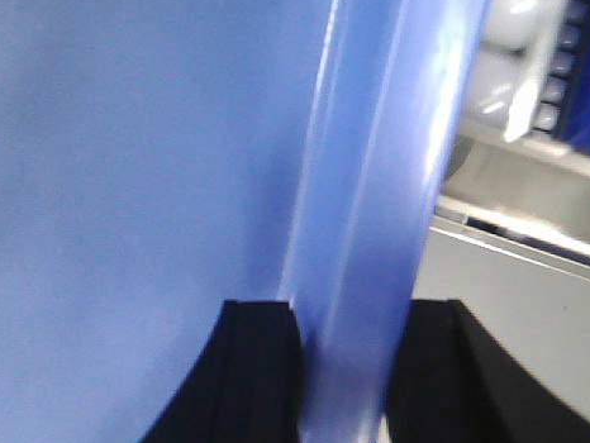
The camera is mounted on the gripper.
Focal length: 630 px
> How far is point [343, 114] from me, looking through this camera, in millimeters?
The depth is 149 mm.
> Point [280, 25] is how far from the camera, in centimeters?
Its depth is about 18.7 cm.
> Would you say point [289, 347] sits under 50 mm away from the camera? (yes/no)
no
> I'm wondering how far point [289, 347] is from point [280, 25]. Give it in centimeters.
About 11.8 cm, straight-line.
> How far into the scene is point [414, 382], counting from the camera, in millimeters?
Around 93 mm.
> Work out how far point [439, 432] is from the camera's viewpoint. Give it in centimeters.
Roughly 8.3 cm from the viewpoint.
